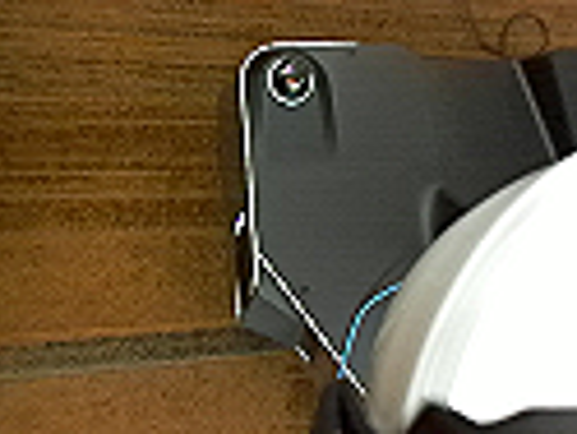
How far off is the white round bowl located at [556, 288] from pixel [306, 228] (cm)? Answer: ~31.0 centimeters
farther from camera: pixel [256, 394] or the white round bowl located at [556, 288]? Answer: Pixel [256, 394]
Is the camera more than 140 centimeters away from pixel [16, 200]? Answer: No
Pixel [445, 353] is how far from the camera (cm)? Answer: ~13.4 centimeters
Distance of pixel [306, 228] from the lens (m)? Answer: ~0.444 meters
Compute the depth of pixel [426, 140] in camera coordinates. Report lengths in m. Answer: ~0.510 meters
